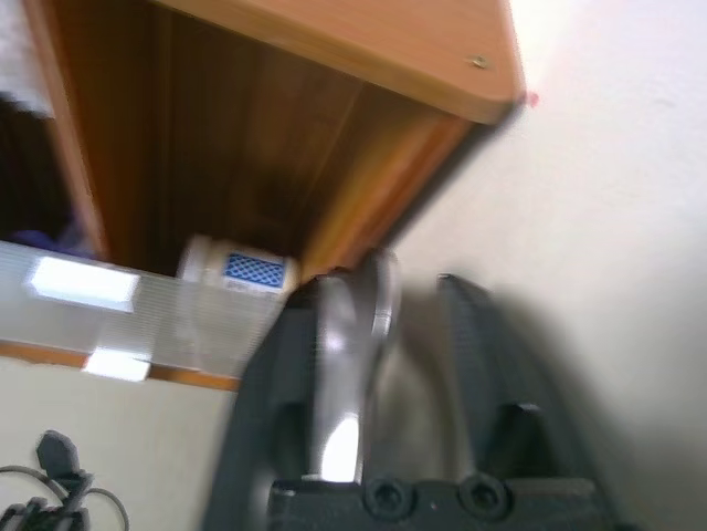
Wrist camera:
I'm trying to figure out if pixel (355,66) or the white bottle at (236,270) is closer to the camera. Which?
pixel (355,66)
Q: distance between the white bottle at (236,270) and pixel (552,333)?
303 mm
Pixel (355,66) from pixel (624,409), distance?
138 mm
